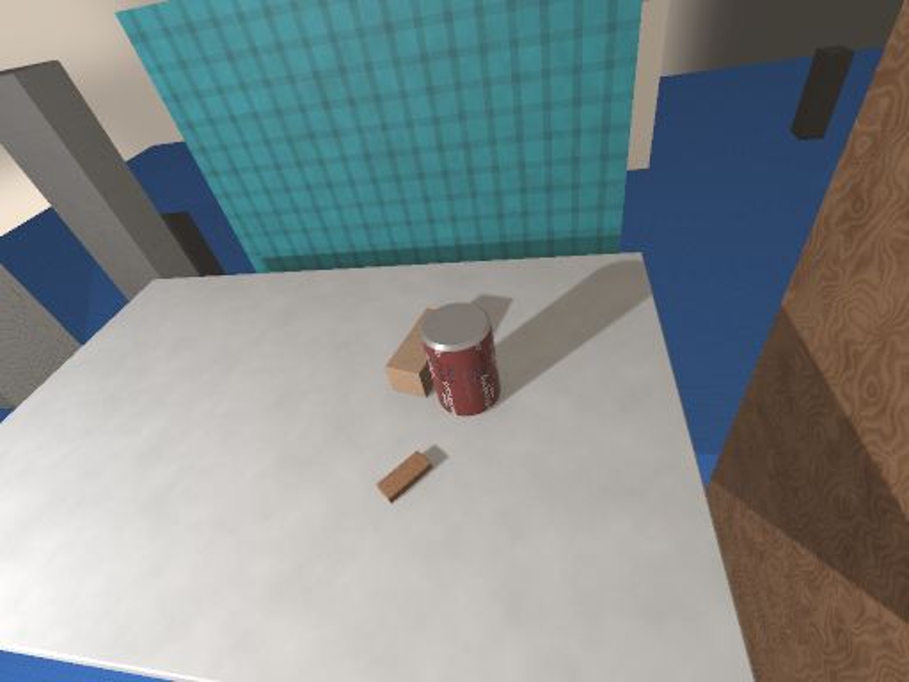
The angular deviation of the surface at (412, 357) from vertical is 90 degrees.
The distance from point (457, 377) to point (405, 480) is 11.4 centimetres.
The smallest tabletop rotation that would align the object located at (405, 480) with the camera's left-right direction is 42 degrees.
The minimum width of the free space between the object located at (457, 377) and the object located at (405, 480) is 5.9 centimetres.
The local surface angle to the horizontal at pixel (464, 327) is 0 degrees.
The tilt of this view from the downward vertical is 48 degrees.
